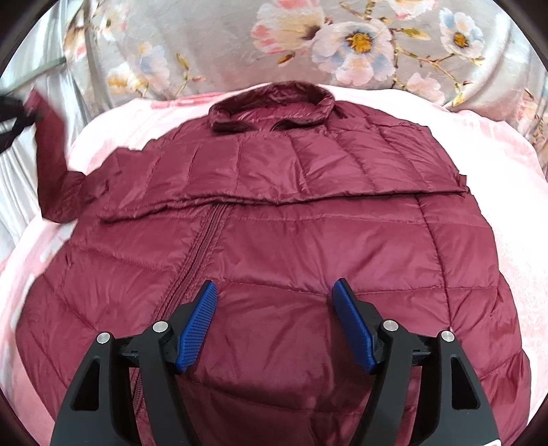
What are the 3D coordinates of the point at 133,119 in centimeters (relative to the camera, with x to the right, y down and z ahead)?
(-41.9, -32.7, 46.5)

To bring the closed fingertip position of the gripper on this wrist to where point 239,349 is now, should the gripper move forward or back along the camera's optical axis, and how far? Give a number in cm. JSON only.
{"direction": "back", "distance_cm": 2.9}

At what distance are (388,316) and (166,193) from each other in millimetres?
235

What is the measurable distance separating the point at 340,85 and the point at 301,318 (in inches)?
23.38

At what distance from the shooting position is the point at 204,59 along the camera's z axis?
42.0 cm

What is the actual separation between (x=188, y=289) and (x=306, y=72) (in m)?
0.576

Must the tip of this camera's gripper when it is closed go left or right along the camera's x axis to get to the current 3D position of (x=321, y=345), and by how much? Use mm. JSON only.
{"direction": "right", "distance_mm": 23}

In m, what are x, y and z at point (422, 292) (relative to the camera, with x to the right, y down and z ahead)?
(0.093, 0.039, 0.107)

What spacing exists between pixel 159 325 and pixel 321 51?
0.600 m

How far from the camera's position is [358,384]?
0.259 feet

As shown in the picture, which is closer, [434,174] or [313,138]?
[434,174]

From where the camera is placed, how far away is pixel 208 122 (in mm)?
371

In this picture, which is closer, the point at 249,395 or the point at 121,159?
the point at 249,395

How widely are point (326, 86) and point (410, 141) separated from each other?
37.5cm

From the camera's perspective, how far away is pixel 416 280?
0.372ft

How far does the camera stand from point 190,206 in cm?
19.7

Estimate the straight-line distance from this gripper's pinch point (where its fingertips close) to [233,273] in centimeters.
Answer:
3.0

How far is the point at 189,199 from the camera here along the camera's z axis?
201 mm

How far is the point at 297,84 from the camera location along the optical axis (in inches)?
13.13

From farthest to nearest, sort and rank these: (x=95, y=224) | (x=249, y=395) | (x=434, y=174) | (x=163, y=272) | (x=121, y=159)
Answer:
(x=121, y=159) → (x=95, y=224) → (x=434, y=174) → (x=163, y=272) → (x=249, y=395)

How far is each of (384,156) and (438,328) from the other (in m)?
0.173

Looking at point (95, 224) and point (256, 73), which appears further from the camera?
point (256, 73)

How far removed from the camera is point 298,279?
128 mm

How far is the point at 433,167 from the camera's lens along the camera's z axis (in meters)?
0.176

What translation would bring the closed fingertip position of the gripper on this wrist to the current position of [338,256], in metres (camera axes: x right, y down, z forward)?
(0.040, -0.019, 0.006)

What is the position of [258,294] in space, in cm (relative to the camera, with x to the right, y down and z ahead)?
(-1.0, 3.8, 12.4)

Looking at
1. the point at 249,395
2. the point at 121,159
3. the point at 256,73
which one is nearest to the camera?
the point at 249,395
